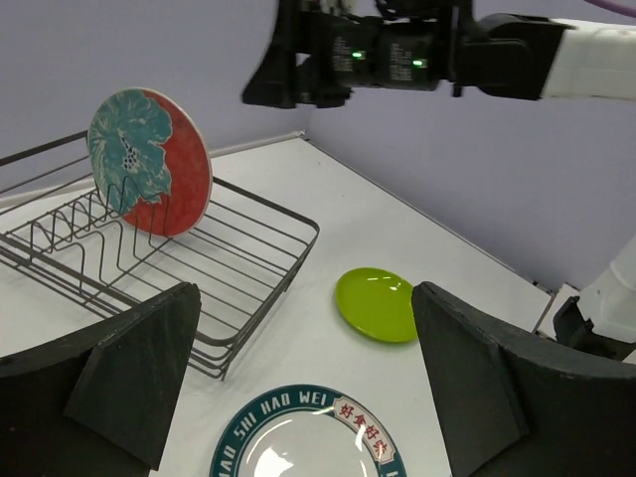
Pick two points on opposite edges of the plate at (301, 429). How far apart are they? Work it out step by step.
True size ≈ 18.1 cm
Edge pixels: (225, 430), (386, 430)
Apparent size = 386 - 225 = 161 px
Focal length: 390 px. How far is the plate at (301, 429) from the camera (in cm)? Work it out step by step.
Distance = focal length * true size / apparent size = 390 * 18.1 / 161 = 43.8 cm
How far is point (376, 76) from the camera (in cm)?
34.4
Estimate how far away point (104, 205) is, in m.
0.631
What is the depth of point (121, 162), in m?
0.579
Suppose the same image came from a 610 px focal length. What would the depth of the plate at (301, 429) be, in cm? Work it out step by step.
Distance = focal length * true size / apparent size = 610 * 18.1 / 161 = 68.6 cm
